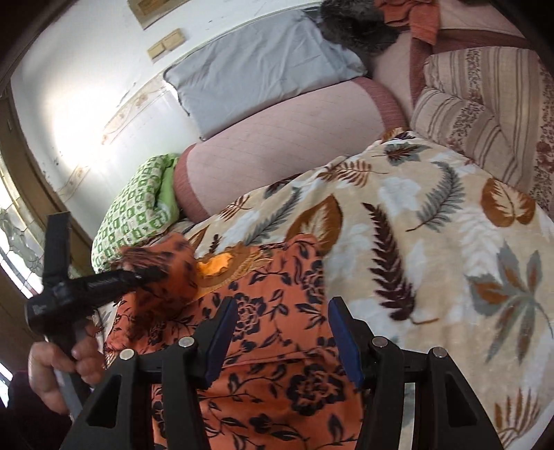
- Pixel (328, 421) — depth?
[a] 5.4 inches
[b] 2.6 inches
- a
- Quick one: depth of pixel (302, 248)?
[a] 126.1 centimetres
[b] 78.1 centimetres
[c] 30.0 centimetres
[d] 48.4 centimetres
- c
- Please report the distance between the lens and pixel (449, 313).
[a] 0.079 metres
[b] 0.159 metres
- b
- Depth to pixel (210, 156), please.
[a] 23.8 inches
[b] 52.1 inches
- a
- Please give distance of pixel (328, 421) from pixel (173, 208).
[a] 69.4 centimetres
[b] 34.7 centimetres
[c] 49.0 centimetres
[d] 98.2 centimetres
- a
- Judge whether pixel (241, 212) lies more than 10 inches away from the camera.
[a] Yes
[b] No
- a
